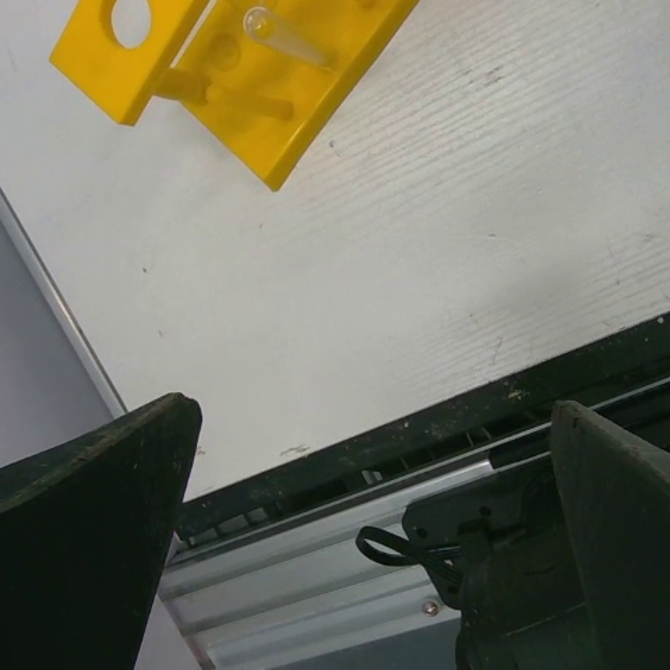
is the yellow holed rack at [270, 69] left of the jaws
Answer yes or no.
yes
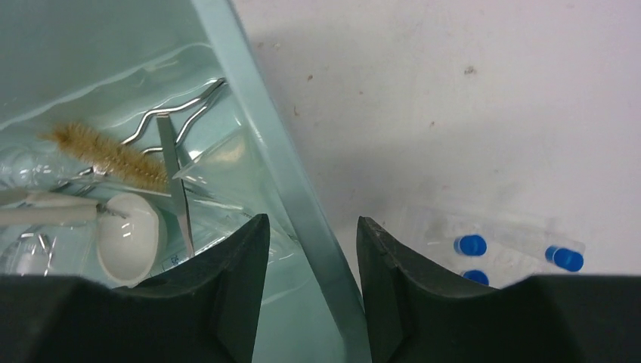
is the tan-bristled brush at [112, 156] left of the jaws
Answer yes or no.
yes
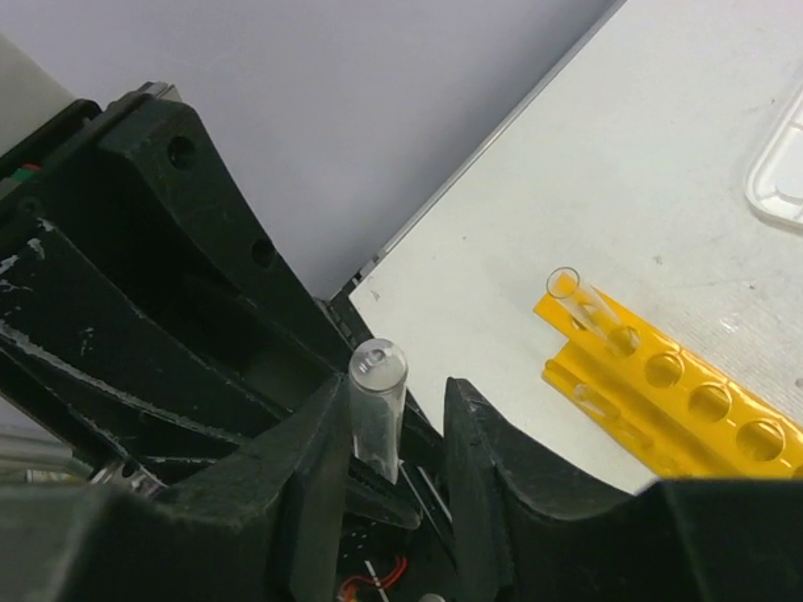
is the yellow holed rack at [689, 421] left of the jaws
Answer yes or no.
no
